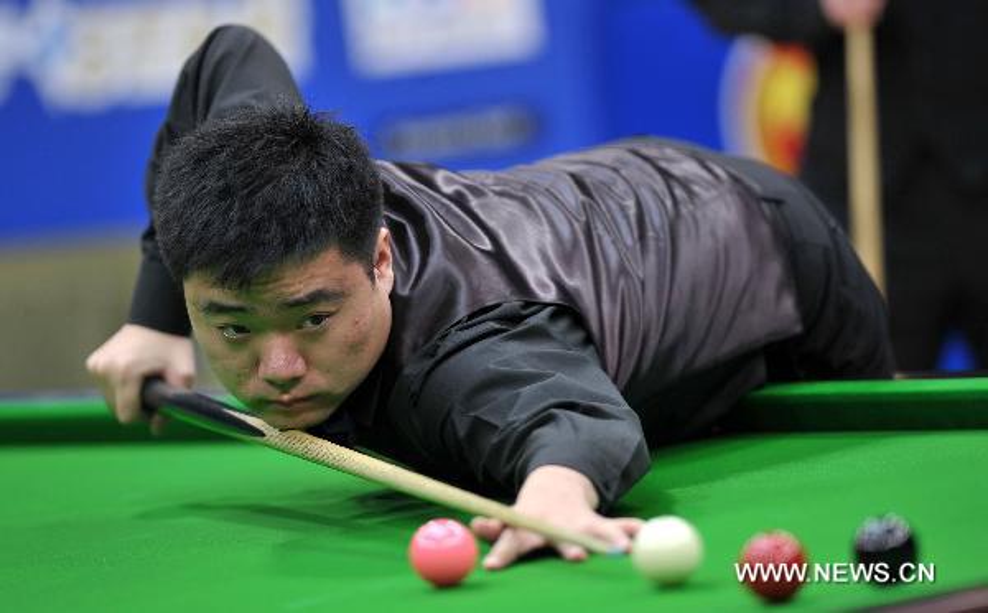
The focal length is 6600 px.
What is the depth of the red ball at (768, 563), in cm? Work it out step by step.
Edge pixels: (773, 531), (773, 602)
Physical size ≈ 4.9 cm
Size in the image = 602 - 531 = 71 px
Distance = focal length · physical size / size in the image = 6600 · 4.9 / 71 = 455.5 cm
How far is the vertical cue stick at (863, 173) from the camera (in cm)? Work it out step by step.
Edge pixels: (860, 25), (872, 278)
Physical size ≈ 32.2 cm
Size in the image = √((872 - 860)² + (278 - 25)²) = 253 px
Distance = focal length · physical size / size in the image = 6600 · 32.2 / 253 = 840.0 cm
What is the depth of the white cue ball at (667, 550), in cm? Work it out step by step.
Edge pixels: (631, 551), (704, 551)
Physical size ≈ 5.1 cm
Size in the image = 704 - 631 = 73 px
Distance = focal length · physical size / size in the image = 6600 · 5.1 / 73 = 461.1 cm
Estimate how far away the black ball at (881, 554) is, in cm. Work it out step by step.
Edge pixels: (885, 514), (885, 584)
Physical size ≈ 4.8 cm
Size in the image = 584 - 514 = 70 px
Distance = focal length · physical size / size in the image = 6600 · 4.8 / 70 = 452.6 cm
